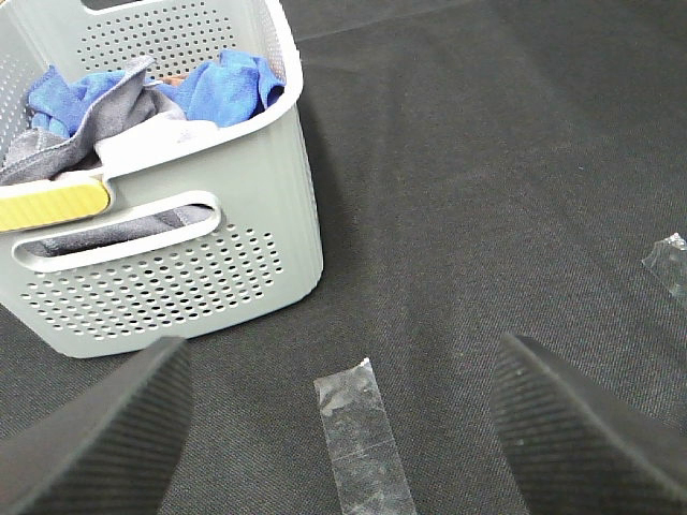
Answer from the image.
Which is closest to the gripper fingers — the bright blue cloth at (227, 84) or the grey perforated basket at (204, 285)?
The grey perforated basket
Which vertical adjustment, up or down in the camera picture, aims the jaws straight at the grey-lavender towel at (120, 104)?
Up
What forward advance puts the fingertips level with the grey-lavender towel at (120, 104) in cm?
About 36 cm
